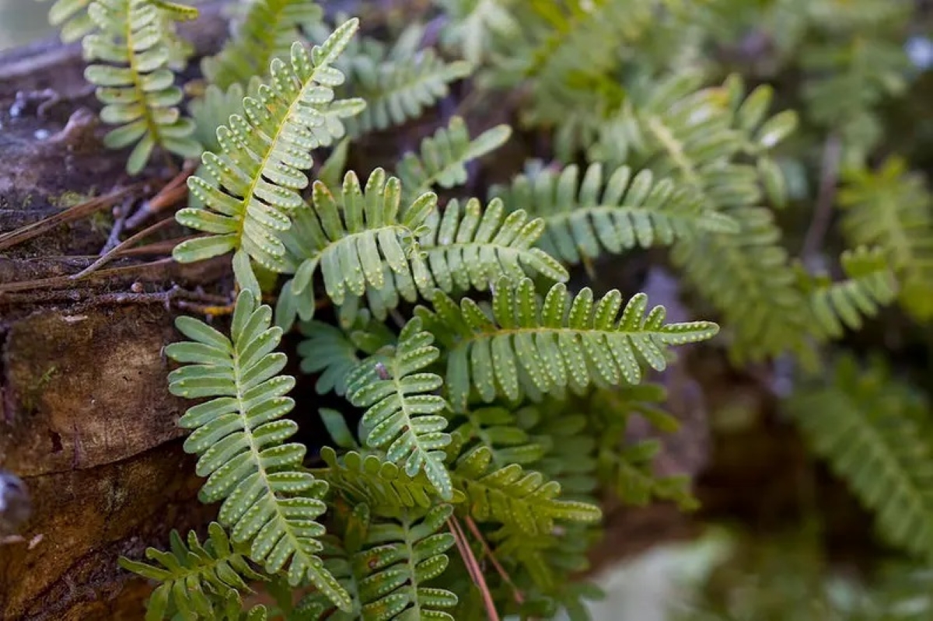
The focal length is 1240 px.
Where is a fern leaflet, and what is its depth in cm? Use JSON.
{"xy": [250, 441], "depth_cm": 38.8}
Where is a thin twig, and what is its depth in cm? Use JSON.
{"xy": [822, 200], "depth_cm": 61.3}
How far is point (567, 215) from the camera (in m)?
0.464
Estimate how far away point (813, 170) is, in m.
0.619
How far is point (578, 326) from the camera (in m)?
0.405
